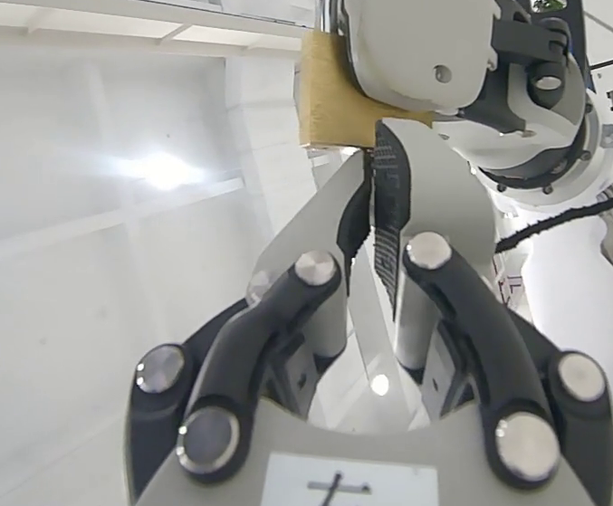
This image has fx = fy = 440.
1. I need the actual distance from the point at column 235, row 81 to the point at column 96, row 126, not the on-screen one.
113 cm
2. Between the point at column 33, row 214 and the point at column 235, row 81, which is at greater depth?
The point at column 235, row 81
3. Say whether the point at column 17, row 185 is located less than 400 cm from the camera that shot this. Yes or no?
Yes
